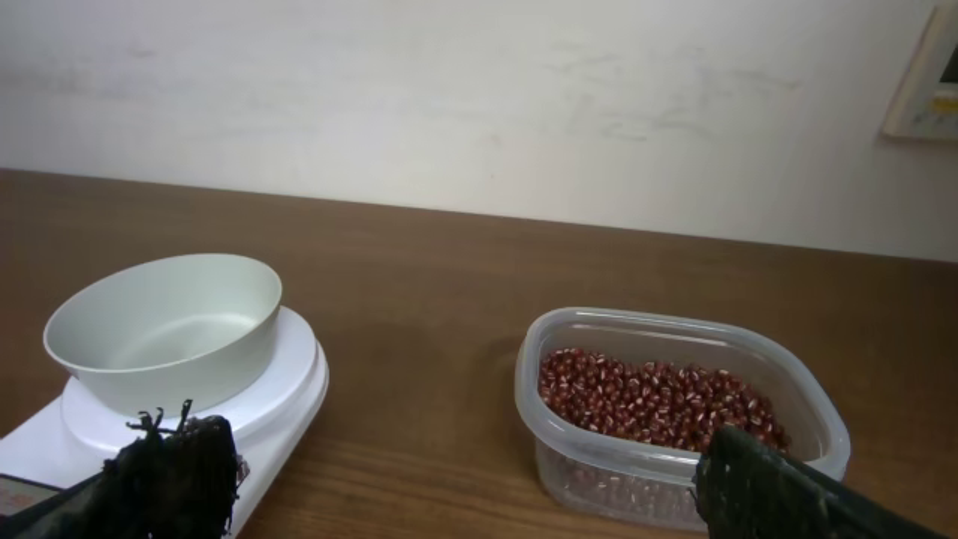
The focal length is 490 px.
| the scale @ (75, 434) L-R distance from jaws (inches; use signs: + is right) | -9 |
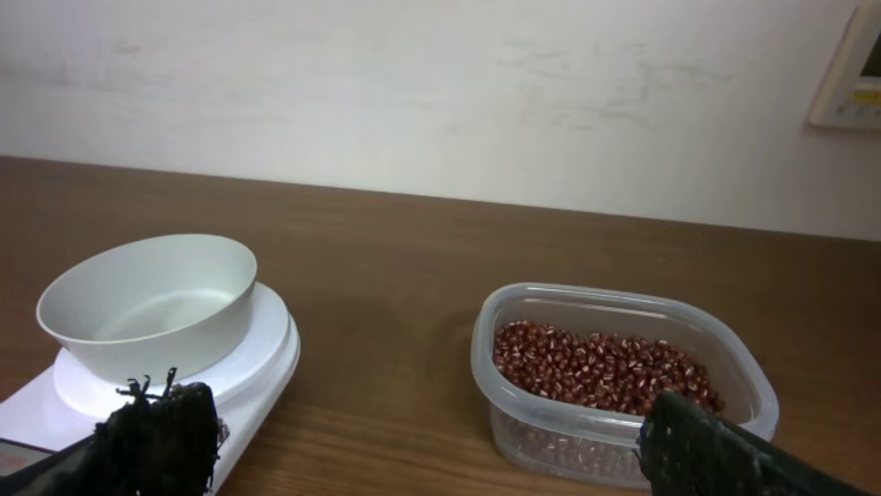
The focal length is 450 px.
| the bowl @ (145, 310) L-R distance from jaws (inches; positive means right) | -8 |
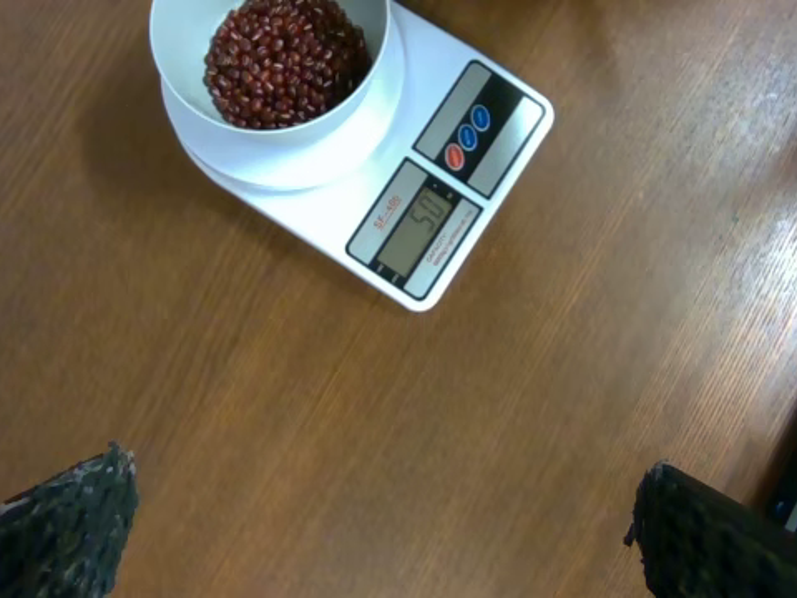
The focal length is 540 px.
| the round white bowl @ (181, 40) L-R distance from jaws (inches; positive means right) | -4 |
